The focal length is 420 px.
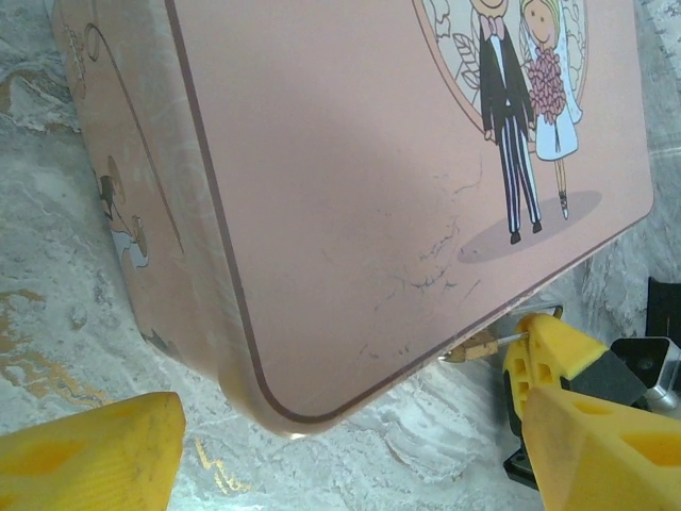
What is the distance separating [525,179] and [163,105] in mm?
107

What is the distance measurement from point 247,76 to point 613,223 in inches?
6.72

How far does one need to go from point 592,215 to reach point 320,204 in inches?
5.22

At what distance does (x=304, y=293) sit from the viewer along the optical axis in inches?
3.04

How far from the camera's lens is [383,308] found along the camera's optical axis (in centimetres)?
9.0

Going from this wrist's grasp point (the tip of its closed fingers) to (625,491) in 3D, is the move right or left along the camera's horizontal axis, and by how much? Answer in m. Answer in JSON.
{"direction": "right", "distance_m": 0.041}

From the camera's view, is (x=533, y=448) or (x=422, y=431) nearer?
(x=533, y=448)

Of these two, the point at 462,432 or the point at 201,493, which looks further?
the point at 462,432

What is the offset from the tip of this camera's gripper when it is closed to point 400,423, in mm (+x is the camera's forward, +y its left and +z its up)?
(126, -31, -54)

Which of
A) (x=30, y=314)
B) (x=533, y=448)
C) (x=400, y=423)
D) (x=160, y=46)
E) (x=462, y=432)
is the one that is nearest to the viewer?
(x=160, y=46)

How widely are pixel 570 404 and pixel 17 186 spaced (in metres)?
0.147

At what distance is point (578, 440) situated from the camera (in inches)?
2.90

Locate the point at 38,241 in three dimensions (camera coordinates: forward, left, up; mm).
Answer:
(118, 86, 4)

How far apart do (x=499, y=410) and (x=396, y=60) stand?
10.28 inches

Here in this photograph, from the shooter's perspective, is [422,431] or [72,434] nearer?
[72,434]

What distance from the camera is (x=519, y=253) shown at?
0.127 meters

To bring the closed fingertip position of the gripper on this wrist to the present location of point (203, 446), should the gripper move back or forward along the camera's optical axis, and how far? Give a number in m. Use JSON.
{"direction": "forward", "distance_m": 0.057}

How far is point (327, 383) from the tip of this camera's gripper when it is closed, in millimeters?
18

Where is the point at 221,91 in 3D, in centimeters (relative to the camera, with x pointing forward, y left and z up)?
(6.9, 1.9, 2.7)

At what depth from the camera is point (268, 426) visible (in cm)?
7.3

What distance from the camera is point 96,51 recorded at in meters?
0.091

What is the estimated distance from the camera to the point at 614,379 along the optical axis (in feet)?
0.693

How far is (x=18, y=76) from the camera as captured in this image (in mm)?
116

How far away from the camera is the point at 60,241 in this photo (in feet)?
0.400

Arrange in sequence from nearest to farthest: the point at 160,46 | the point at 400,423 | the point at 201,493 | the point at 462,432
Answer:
the point at 160,46, the point at 201,493, the point at 400,423, the point at 462,432

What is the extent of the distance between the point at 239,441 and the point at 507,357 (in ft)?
0.511

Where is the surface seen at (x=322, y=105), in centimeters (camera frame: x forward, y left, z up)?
(8.1, 0.3, 2.9)
